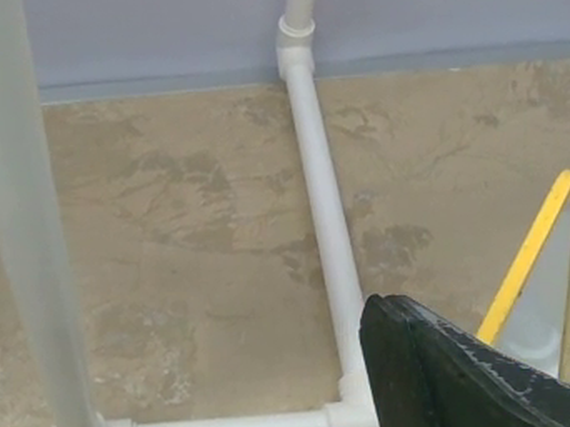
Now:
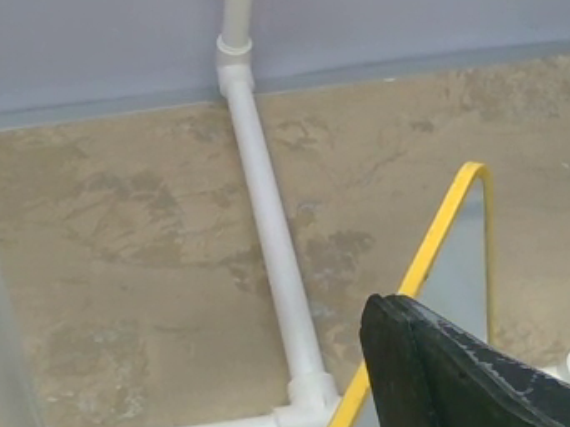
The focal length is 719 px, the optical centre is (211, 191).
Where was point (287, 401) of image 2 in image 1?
[338, 397]
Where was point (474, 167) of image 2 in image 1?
out of view
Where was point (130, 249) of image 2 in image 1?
[182, 231]
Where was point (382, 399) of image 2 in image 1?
on the gripper
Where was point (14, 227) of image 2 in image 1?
[66, 203]
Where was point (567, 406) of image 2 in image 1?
on the gripper
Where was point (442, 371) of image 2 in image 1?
on the gripper
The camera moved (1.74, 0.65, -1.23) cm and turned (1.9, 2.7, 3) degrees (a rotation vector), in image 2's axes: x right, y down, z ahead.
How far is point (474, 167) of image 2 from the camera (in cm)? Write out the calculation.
Match in image 1: out of view, so can't triangulate
Depth ≈ 28.8 cm
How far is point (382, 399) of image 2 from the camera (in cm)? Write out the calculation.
Match in image 1: it moves with the camera, so can't triangulate
Depth ≈ 13.8 cm
